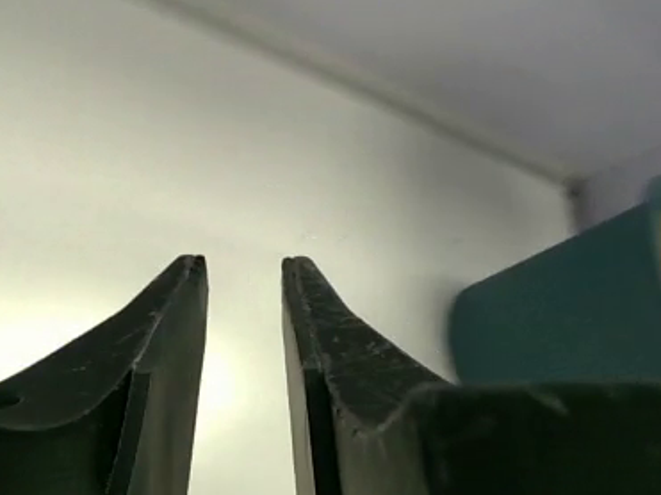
(1) Which one is farther, camera-wise: the surface at x=282, y=451 or the surface at x=323, y=248?
Solution: the surface at x=323, y=248
(2) Does the surface at x=95, y=132 sit beyond the 100 centimeters mark from the camera? Write 1 for yes and 0 for no.
Solution: 0
(3) Need to know if the surface at x=547, y=89 is further from the camera than the surface at x=214, y=339. Write 1 for yes and 0 for no.
Solution: 1
